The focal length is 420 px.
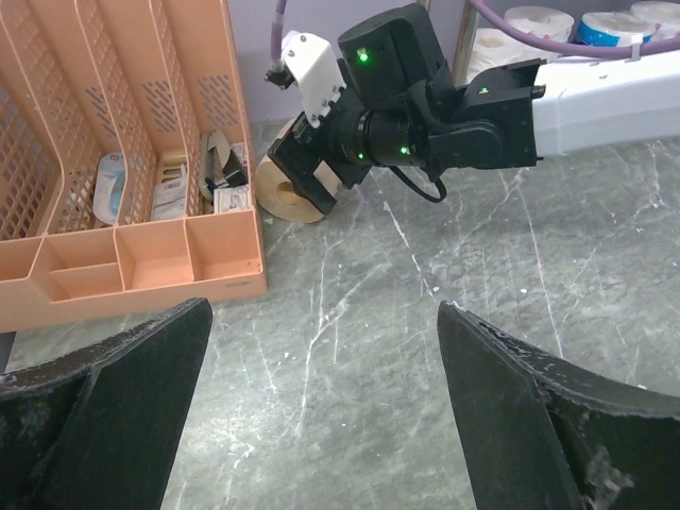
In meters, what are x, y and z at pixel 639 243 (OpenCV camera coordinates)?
(0.425, -0.020, 0.582)

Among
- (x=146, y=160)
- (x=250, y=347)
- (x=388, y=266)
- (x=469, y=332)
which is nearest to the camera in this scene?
(x=469, y=332)

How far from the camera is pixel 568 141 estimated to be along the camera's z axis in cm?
29.6

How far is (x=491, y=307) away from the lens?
1.684ft

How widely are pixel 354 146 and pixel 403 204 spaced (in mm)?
265

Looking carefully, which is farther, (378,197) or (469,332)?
(378,197)

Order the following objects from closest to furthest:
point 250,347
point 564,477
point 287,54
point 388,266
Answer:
point 564,477, point 287,54, point 250,347, point 388,266

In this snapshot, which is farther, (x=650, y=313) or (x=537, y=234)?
(x=537, y=234)

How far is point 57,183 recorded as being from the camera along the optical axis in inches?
25.84

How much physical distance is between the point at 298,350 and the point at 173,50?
0.43m

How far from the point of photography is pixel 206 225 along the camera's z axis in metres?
0.50

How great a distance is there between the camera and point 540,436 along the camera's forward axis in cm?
8.1

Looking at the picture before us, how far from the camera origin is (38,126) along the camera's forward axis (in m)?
0.62

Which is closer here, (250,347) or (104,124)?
(250,347)

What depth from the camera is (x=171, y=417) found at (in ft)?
0.41

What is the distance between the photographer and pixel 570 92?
0.28m

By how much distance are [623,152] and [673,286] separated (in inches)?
11.99

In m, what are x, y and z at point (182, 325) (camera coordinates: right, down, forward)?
(-0.050, 0.022, 0.132)

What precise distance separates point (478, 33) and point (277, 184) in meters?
0.41

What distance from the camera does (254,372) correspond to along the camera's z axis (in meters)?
0.46

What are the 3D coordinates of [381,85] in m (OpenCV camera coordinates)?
(0.034, -0.136, 0.328)

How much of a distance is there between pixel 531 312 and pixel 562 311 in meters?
0.04

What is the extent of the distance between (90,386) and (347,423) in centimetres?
36.9
